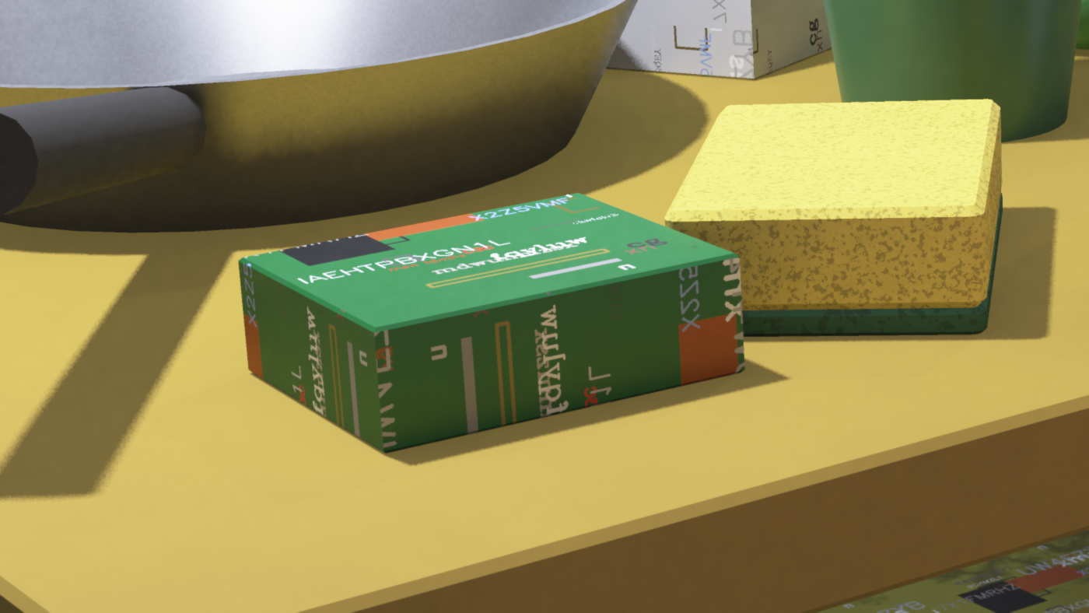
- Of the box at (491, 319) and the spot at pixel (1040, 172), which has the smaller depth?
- The box at (491, 319).
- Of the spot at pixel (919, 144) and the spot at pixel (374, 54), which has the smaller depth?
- The spot at pixel (919, 144).
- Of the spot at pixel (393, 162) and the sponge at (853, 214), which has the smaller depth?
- The sponge at (853, 214).
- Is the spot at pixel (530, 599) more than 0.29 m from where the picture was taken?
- Yep.
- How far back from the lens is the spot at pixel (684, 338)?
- 0.667 m.
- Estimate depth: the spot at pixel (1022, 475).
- 0.639 m.
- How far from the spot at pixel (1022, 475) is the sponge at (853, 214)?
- 0.081 m.
